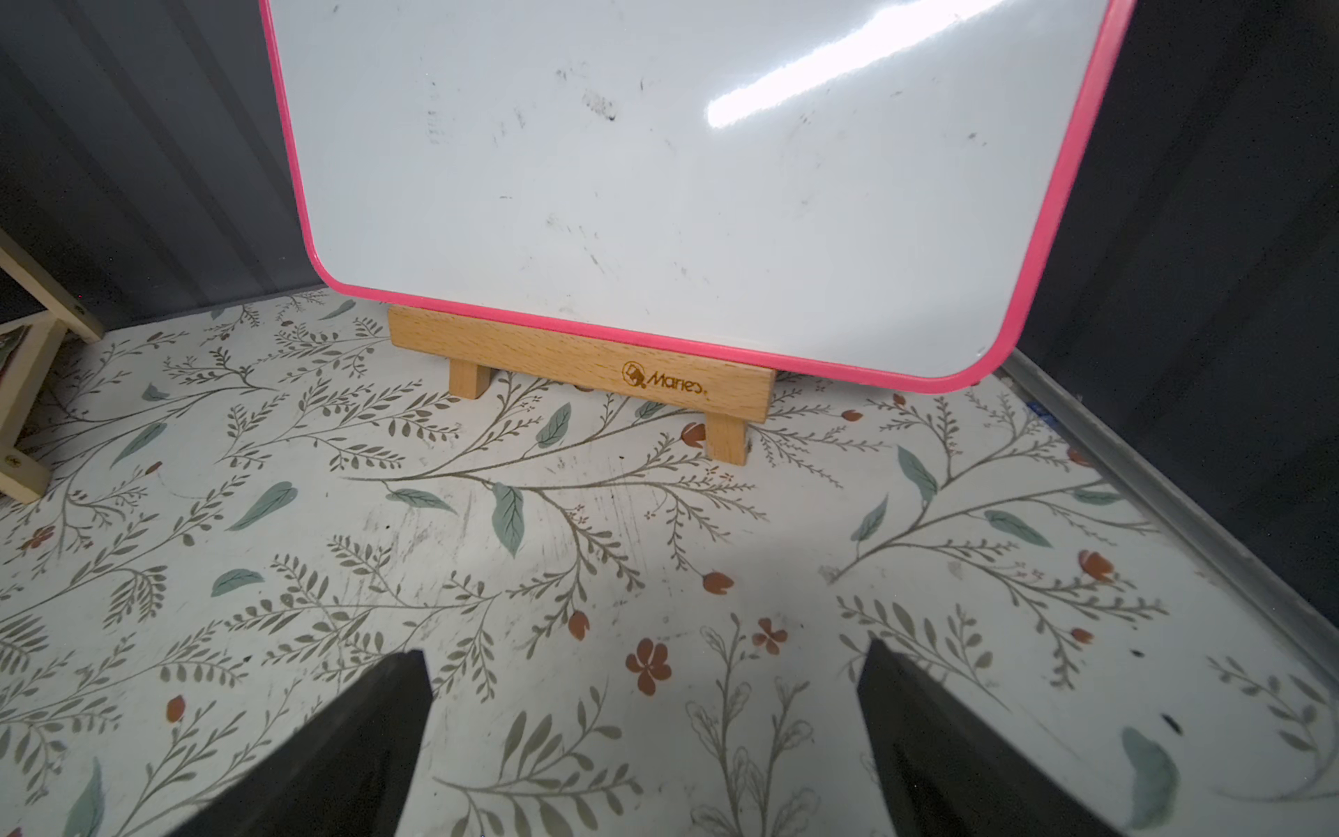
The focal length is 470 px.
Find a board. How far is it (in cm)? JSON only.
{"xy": [774, 184], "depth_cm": 18.2}
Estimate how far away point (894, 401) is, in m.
0.256
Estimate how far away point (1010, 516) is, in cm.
20.9
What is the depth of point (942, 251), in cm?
16.9
